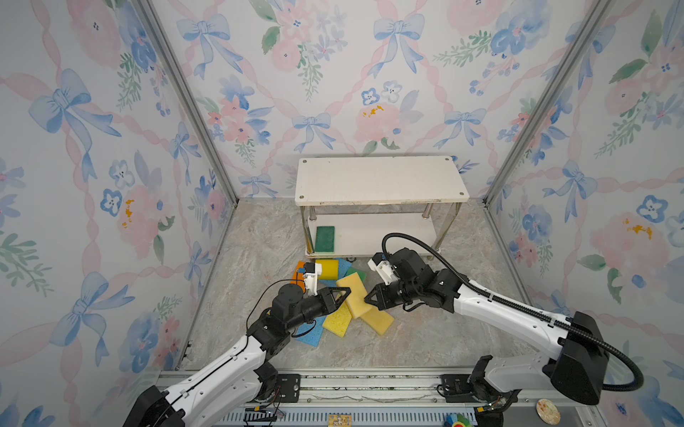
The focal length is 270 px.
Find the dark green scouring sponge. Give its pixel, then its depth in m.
(325, 236), 0.997 m
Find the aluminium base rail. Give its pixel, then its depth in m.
(304, 399), 0.745 m
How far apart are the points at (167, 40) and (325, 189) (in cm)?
62.9
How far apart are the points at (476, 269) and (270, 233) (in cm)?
83.1
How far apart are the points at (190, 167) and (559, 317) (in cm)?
107.9
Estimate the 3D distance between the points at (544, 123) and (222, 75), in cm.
109.9
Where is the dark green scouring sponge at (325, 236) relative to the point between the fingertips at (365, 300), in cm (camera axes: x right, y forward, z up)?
-13.5, 23.4, 17.3
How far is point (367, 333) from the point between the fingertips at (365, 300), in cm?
16.5
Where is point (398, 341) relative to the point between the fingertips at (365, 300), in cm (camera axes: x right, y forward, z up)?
11.1, 8.2, -15.2
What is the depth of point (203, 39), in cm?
77.6
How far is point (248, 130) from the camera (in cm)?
99.7
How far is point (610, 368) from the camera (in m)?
0.69
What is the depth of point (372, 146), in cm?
105.7
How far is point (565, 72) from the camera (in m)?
0.81
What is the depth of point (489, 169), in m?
1.14
